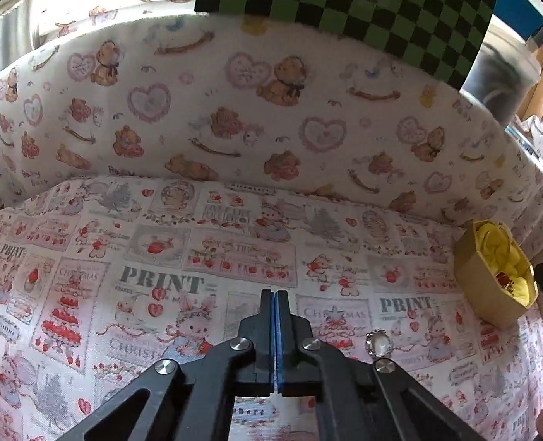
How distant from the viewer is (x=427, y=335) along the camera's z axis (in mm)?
135

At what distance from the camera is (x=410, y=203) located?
8.62 inches

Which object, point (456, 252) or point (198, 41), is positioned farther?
point (456, 252)

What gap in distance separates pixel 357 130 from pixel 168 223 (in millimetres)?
157

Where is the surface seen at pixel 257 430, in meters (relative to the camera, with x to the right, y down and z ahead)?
(-0.007, 0.103, 0.083)

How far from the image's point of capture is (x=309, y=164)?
0.190 m

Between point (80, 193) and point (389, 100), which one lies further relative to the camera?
point (80, 193)

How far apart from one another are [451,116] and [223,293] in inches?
8.72

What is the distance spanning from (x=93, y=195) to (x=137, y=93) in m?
0.096

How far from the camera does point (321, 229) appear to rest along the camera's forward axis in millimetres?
187

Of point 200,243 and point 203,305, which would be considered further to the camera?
point 200,243

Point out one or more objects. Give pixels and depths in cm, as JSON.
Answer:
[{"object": "printed cloth", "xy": [155, 255], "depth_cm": 14.0}, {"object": "crystal brooch", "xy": [379, 346], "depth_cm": 12.8}]

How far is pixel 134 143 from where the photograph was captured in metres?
0.165

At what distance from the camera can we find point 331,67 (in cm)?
12.9

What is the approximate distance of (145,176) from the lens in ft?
0.623

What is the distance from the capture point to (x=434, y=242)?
209 mm

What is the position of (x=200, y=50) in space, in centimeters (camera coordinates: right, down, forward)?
(-4.4, -10.9, 11.8)

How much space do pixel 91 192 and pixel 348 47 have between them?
0.231 m
